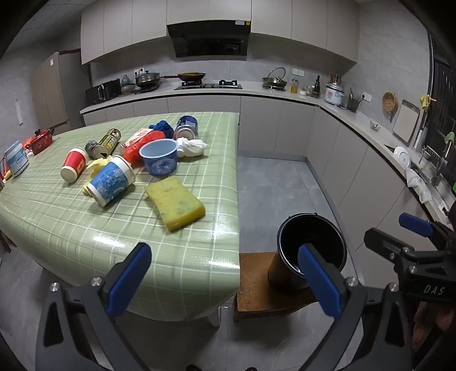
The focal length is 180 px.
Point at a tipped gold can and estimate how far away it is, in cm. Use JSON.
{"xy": [108, 143], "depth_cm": 39.2}
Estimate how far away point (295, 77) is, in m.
1.730
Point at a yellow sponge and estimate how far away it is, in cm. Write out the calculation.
Pixel: (175, 203)
Edges: (158, 211), (191, 192)
Size in pixels = sqrt((191 - 158)^2 + (211 - 192)^2) = 38 px
Actual size ≈ 5.9 cm
Depth = focal length * actual size / size in pixels = 180 * 5.9 / 38 = 27.9 cm
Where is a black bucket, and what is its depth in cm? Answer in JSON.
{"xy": [325, 239], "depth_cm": 51.5}
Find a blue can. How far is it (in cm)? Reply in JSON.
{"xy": [186, 127], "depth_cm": 39.6}
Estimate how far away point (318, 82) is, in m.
1.544
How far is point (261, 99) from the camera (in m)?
1.529
